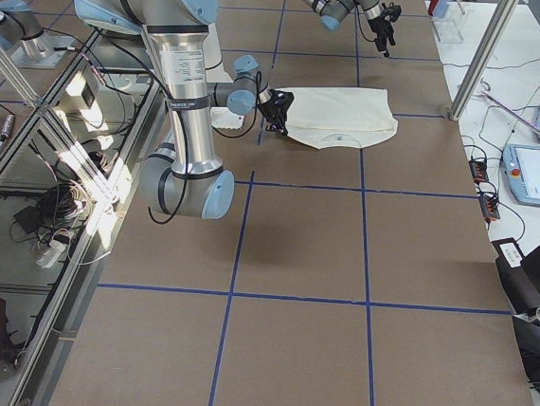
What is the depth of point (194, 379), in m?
0.89
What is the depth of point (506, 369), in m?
0.91
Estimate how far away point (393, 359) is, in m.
0.92
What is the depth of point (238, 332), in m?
0.96
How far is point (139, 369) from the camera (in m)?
0.91
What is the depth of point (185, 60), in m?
0.67
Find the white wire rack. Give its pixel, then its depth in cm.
(448, 27), 200.7 cm
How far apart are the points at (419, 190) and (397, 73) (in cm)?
66.7
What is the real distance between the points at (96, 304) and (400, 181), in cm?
104.4
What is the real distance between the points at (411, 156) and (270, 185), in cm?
54.8
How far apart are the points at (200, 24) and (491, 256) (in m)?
1.04
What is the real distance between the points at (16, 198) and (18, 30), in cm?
101.1
